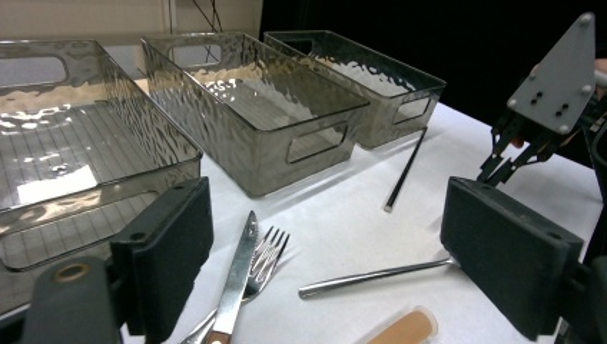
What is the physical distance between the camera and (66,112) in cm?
35.7

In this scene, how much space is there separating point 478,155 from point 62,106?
554mm

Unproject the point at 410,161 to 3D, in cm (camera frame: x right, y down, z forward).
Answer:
(13.9, -1.5, 40.3)

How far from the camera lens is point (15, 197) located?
25.1cm

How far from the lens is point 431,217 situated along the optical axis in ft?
1.068

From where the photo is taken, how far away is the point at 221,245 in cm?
25.2

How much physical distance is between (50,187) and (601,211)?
2.022 feet

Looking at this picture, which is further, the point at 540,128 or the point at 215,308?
the point at 540,128

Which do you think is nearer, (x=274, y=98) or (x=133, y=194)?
(x=133, y=194)

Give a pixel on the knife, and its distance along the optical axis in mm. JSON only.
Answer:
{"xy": [236, 275], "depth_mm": 224}

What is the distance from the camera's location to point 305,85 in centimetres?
41.0

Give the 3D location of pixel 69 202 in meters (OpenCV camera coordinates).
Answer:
(-0.128, 0.017, 0.169)

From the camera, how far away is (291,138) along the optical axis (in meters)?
0.281

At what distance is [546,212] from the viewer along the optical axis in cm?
36.9

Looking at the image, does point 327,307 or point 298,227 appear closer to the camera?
point 327,307

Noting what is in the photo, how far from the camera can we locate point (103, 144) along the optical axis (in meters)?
0.324

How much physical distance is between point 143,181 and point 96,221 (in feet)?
0.297

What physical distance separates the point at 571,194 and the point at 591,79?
22.4 cm
